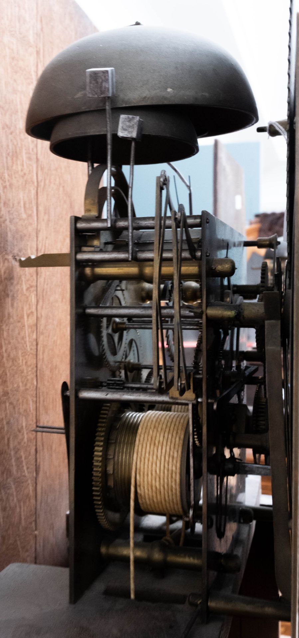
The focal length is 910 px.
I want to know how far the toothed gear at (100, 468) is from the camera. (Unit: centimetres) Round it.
45
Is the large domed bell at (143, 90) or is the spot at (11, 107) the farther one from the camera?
spot at (11, 107)
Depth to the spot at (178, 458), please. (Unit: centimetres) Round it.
44
